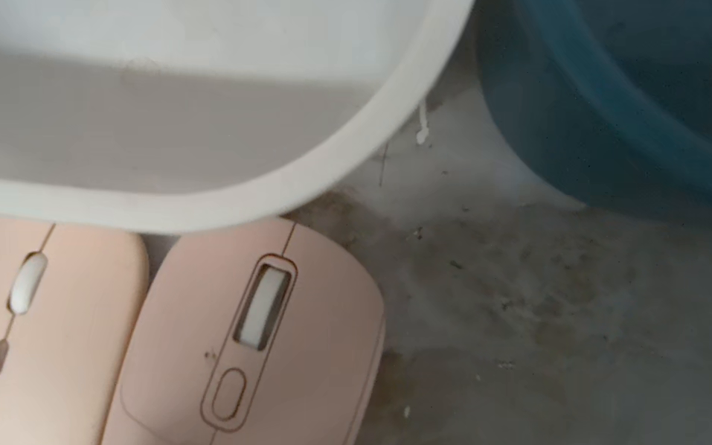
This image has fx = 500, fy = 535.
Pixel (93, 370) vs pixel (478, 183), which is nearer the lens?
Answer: Pixel (93, 370)
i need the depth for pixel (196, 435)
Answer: 4.0 inches
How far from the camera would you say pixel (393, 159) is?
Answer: 5.6 inches
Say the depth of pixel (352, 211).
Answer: 5.6 inches
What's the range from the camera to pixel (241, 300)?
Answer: 4.4 inches
